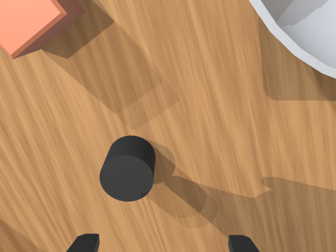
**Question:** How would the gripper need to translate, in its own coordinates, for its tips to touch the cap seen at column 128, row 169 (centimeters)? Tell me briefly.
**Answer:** The move is 1.7 centimeters to the left, 0.7 centimeters up and 3.7 centimeters forward.

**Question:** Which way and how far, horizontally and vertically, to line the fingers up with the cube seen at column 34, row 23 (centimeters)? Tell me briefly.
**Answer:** You'd go 4.7 centimeters to the left and 7.1 centimeters up.

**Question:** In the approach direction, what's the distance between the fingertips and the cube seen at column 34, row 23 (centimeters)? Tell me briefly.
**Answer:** 3.2 centimeters forward.

